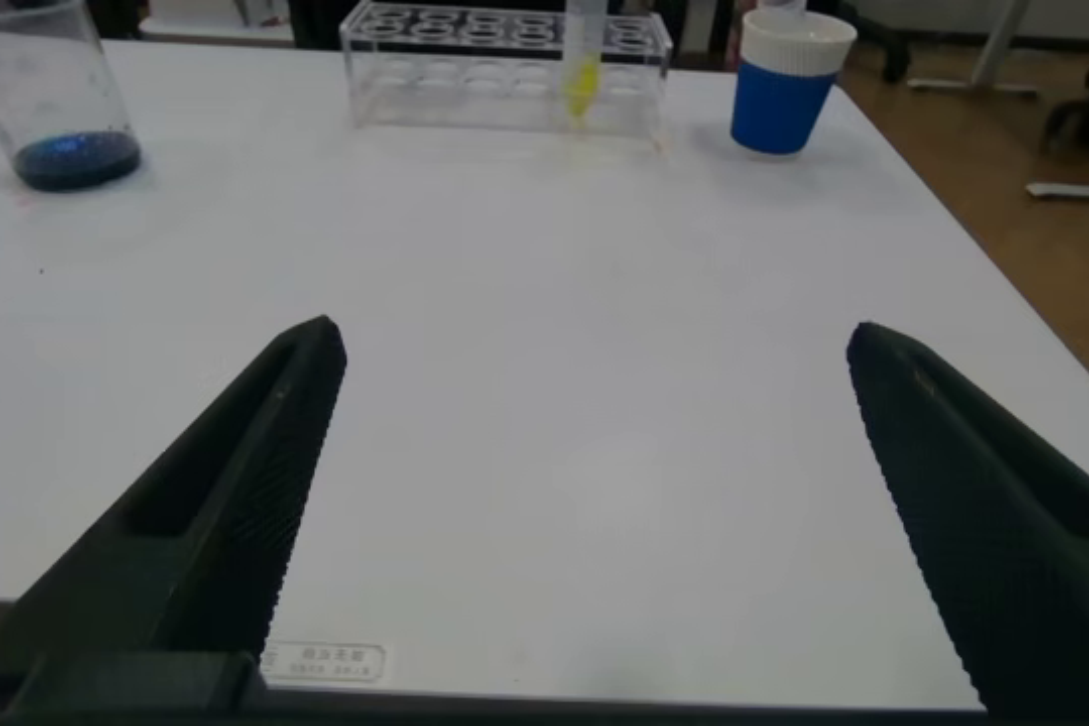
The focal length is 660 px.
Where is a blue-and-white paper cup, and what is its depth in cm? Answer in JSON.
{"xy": [797, 47], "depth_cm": 43.3}
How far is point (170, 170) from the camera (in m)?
0.45
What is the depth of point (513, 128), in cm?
51.7
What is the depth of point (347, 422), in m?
0.29
